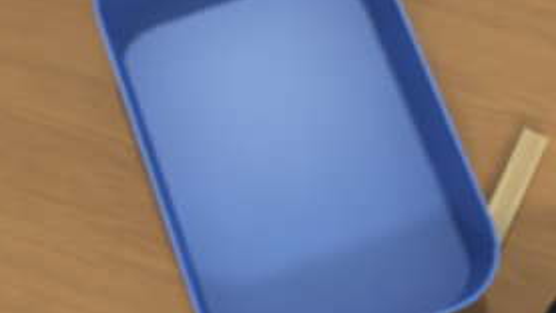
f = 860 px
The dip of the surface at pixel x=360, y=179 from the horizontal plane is 0 degrees.
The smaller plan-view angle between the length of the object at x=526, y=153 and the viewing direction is 32 degrees.
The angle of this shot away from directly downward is 14 degrees.
